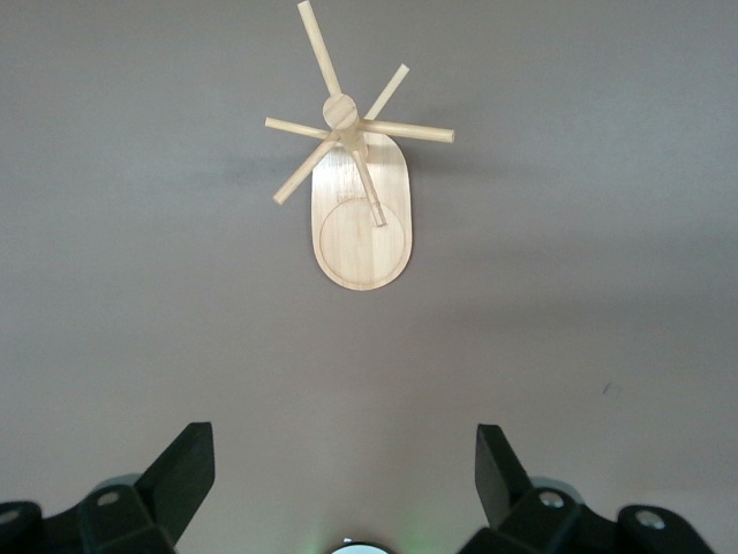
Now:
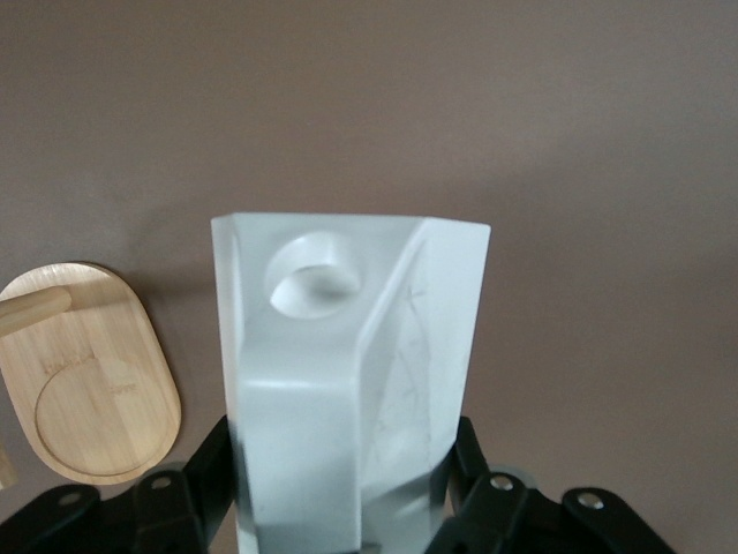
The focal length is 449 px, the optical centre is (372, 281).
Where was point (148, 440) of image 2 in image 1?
[384, 266]
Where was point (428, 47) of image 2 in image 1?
[657, 27]
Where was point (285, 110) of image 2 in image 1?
[540, 55]
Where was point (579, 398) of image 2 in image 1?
[700, 329]
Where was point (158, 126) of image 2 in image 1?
[452, 50]
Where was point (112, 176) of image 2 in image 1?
[413, 78]
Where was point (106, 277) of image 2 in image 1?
[393, 145]
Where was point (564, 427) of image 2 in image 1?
[681, 349]
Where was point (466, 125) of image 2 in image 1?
[669, 92]
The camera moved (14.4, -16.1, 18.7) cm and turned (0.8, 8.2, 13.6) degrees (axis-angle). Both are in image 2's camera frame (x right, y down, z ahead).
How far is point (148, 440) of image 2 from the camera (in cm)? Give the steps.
In image 1: (384, 266)
Lens distortion: small
With the camera's turn undone = (384, 266) rotated by (-0.8, -8.2, -13.6) degrees = (317, 277)
Disparity in x = 317 - 148 = 169 px
Pixels from centre = 317 - 372 = -55 px
Depth = (focal length * move right - pixels from centre * move ahead) / disparity = (449 * 14.4 - (-55) * 18.7) / 169 = (6465.6 - (-1028.5)) / 169 = 7494.1 / 169 = 44.3 cm
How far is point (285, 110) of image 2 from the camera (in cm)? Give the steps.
In image 1: (540, 55)
Lens distortion: small
With the camera's turn undone = (540, 55) rotated by (-0.8, -8.2, -13.6) degrees = (416, 46)
Disparity in x = 416 - 285 = 131 px
Pixels from centre = 416 - 372 = 44 px
Depth = (focal length * move right - pixels from centre * move ahead) / disparity = (449 * 14.4 - 44 * 18.7) / 131 = (6465.6 - 822.8) / 131 = 5642.8 / 131 = 43.1 cm
